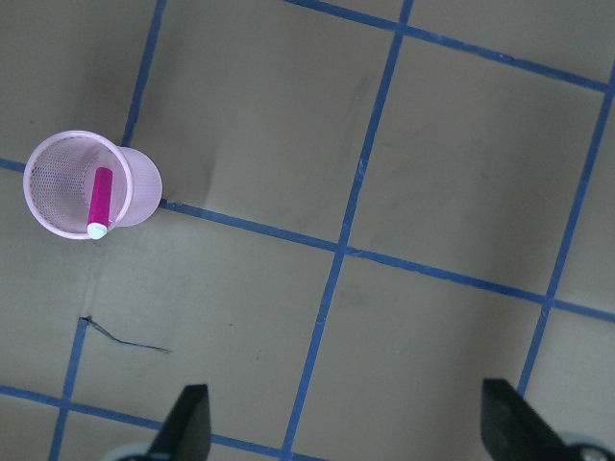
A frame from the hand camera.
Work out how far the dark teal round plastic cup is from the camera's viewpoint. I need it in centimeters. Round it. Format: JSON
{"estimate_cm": null}
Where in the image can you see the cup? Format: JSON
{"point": [77, 182]}
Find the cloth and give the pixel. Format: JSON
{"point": null}
